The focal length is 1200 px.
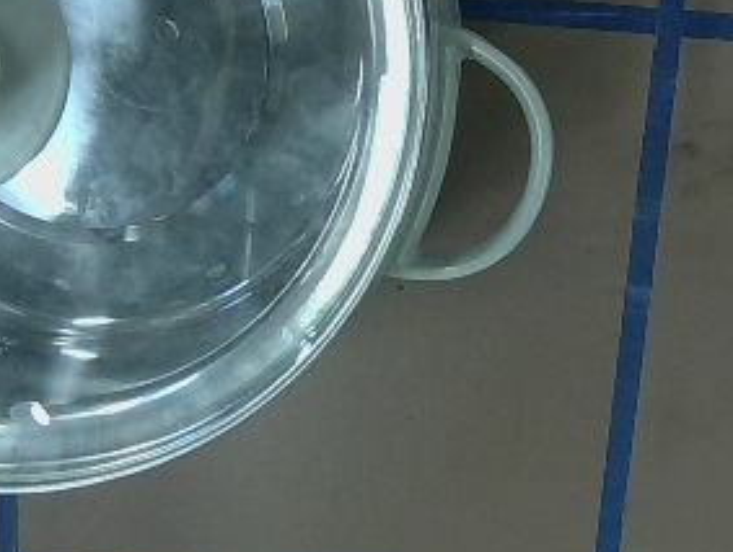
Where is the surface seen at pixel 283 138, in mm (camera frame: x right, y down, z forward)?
(-25, -43, 375)

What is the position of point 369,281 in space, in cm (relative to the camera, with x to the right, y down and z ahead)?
(0.1, 0.1, 32.1)

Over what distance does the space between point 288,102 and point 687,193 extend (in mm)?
161

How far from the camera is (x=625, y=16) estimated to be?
0.43 meters

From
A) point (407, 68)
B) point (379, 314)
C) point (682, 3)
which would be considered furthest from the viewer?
point (379, 314)

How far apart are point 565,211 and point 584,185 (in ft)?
0.04

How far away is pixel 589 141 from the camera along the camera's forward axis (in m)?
0.44

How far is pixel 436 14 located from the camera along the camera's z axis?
323mm

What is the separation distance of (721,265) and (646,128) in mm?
61

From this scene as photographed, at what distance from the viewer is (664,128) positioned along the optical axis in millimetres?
436

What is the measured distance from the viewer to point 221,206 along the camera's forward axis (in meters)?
0.38

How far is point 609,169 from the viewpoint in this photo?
0.44m

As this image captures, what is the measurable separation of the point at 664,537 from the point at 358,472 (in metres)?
0.12

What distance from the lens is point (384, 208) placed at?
0.32 m

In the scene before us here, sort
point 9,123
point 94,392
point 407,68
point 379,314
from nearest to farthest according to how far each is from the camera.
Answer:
point 9,123 → point 407,68 → point 94,392 → point 379,314

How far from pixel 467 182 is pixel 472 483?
0.396ft

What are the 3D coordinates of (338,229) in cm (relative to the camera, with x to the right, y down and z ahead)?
(-0.7, -1.3, 32.4)

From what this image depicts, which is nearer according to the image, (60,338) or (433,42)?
(433,42)

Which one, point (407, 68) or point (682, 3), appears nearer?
point (407, 68)

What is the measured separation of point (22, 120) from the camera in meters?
0.29

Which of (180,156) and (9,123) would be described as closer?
(9,123)

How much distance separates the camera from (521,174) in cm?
44.5

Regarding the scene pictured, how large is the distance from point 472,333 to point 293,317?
0.14 meters
